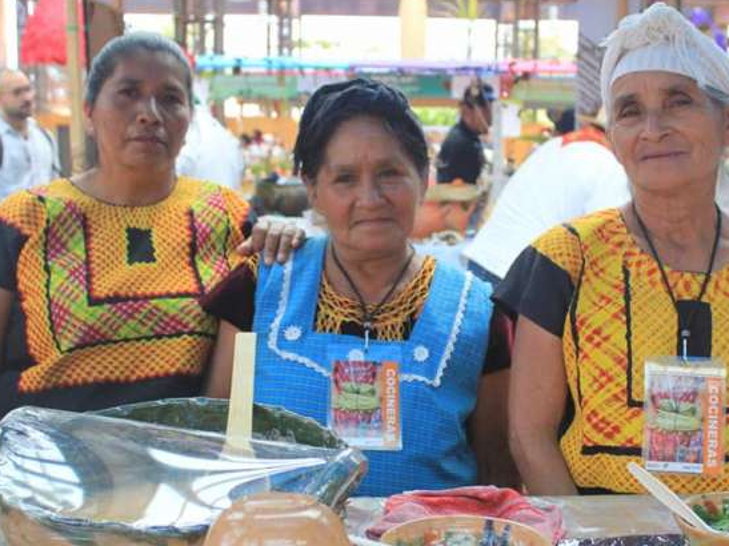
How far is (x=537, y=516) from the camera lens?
123cm

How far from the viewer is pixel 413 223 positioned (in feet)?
5.75

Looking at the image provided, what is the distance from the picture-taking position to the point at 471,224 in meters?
5.21

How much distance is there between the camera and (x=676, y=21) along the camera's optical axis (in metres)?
1.64

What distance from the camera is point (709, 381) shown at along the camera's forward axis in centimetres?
149

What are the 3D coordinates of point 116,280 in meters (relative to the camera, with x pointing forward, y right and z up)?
(1.89, -0.50, -0.01)

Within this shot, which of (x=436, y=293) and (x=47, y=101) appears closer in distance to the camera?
(x=436, y=293)

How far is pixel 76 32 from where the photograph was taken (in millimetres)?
3319

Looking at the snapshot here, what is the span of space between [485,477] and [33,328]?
95cm

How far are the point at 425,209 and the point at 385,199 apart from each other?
113 inches

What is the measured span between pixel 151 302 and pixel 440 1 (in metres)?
18.9

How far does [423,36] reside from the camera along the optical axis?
61.9ft

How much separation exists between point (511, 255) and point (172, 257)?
183 centimetres

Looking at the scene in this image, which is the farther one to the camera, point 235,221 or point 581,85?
point 581,85

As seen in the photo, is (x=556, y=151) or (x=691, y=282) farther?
(x=556, y=151)

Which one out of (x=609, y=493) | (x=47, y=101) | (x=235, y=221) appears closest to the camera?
(x=609, y=493)

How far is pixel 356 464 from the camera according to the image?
1.04m

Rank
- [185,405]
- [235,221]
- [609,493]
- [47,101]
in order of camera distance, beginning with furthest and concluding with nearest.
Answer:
[47,101], [235,221], [609,493], [185,405]

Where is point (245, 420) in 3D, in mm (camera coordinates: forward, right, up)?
(1085, -138, -171)

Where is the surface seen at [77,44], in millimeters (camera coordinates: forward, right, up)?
(3353, -1024, 818)

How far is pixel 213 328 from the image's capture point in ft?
6.29

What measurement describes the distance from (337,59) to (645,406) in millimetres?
9475

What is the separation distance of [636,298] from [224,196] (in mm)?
935
